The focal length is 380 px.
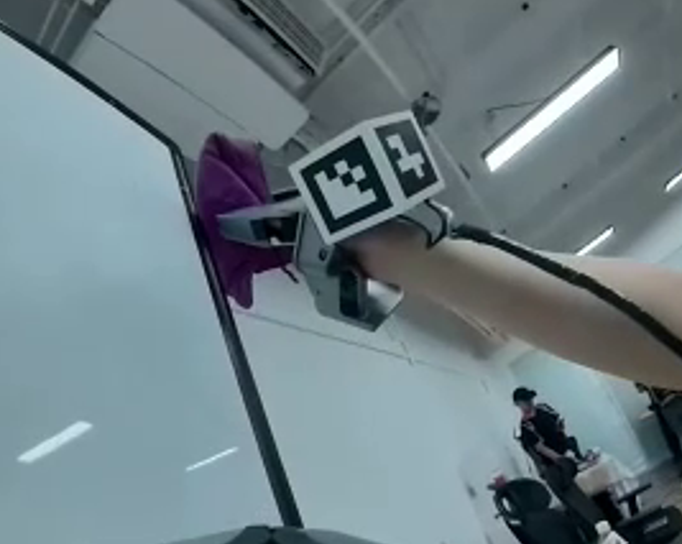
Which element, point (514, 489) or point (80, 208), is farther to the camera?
point (514, 489)

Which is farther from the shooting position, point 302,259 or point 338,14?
point 338,14

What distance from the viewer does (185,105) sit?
5.175ft

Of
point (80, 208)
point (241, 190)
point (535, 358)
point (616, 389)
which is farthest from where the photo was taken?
point (535, 358)

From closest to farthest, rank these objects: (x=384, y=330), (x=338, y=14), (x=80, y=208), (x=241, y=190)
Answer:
(x=80, y=208), (x=241, y=190), (x=338, y=14), (x=384, y=330)

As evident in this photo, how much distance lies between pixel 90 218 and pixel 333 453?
4.942 ft

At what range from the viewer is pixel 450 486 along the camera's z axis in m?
2.140

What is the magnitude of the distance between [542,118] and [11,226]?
3.192m

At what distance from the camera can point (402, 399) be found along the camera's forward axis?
2.385 metres

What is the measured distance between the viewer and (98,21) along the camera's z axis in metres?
1.175

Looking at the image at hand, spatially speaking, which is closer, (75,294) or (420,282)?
(75,294)

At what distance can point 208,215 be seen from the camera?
1.205 feet

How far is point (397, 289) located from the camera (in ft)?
1.156

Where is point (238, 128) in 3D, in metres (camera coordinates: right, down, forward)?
(-0.464, -0.692, 1.776)

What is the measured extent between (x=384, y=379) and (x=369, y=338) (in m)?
0.323

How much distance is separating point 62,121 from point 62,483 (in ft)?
1.016

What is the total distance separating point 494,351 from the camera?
221.00 inches

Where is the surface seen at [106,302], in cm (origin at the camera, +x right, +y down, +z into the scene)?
(-14.5, 1.6, 21.1)

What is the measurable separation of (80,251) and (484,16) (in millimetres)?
3441

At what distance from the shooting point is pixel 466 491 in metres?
2.265

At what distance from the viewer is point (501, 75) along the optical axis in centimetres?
326.2

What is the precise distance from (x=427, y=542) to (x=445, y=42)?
3.262 m

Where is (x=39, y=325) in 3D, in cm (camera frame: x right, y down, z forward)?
(-15.3, 2.3, 15.9)
